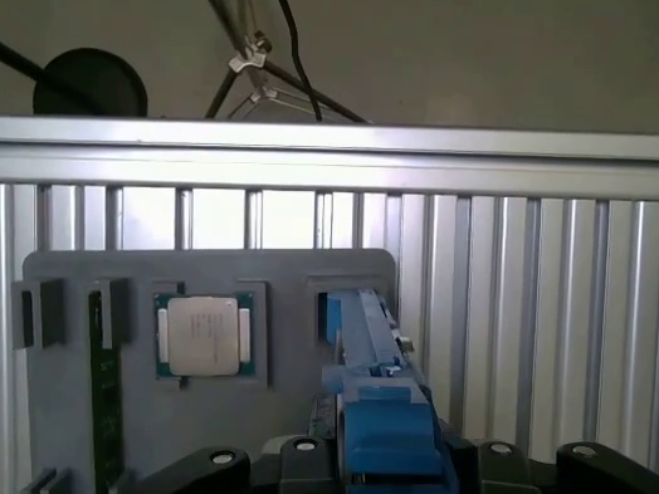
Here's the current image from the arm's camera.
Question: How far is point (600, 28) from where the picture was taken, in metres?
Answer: It's 1.115 metres away.

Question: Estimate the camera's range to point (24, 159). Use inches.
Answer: It's roughly 11.1 inches from the lens.

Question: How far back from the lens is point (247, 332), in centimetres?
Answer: Roughly 26.4 centimetres.

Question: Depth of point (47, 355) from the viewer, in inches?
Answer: Close to 10.8 inches.

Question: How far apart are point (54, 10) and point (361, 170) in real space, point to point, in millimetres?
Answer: Just about 1136 millimetres.

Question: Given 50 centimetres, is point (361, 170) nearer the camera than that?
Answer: Yep

